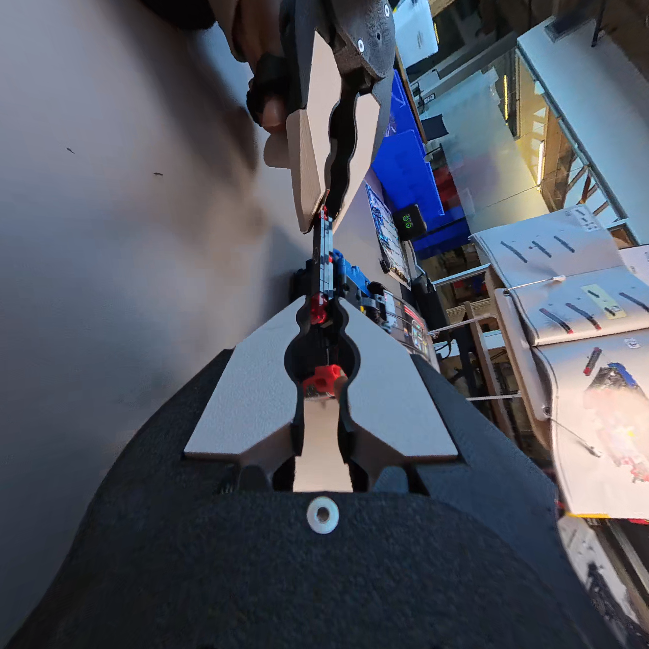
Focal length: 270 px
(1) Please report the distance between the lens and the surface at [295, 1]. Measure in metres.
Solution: 0.137 metres
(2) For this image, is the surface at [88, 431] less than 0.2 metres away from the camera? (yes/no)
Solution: yes
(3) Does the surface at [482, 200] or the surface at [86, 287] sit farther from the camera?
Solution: the surface at [482, 200]
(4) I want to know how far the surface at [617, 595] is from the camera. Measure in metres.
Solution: 0.349 metres
